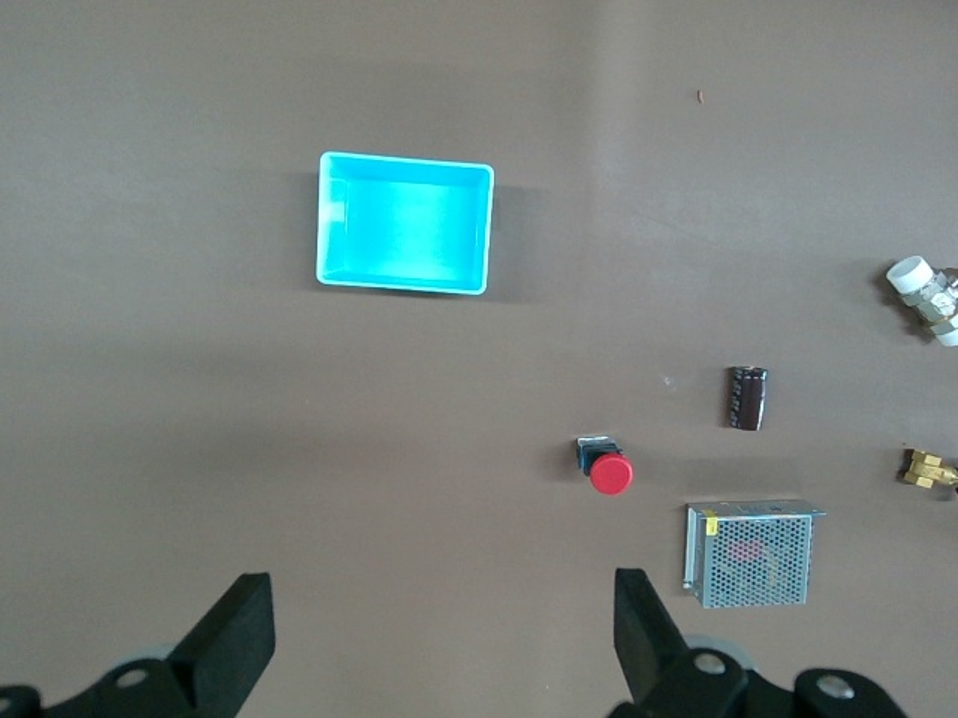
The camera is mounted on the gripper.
### Relative to my gripper, is the red button at column 609, row 474 on the left or the right?
My answer: right.

### Suppose you drive the end effector forward by 20 cm. Would you still come up short of the red button at column 609, row 474? Reply YES or NO.
YES

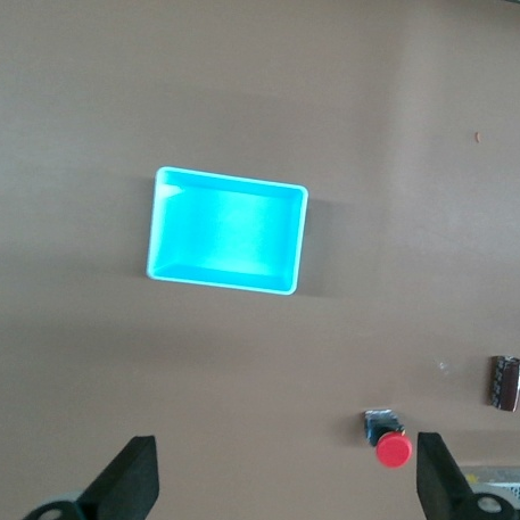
### Relative to my gripper, is the red button at column 394, row 450 on the left or the right?
My answer: right.

### Suppose you drive the end effector forward by 18 cm. Would you still come up short of the red button at column 394, row 450? Reply YES or NO.
YES

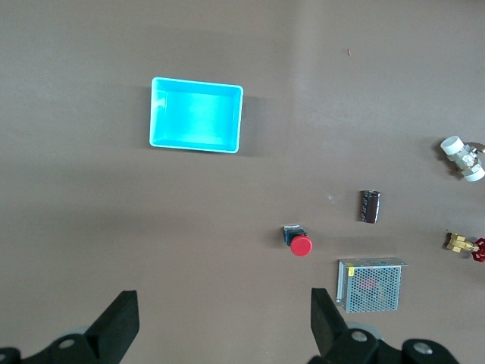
### Relative to my gripper, is the red button at column 300, row 246 on the left or the right?
My answer: right.

### Suppose you drive the end effector forward by 70 cm. Would you still come up short of the red button at column 300, row 246? Reply YES or NO.
NO

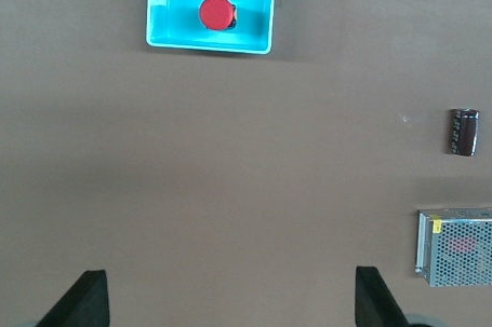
### Relative to my gripper, is the red button at column 217, row 12 on the left or the right?
My answer: left.

### Suppose you drive the end effector forward by 60 cm. Would you still come up short of the red button at column 217, row 12? Reply YES or NO.
NO

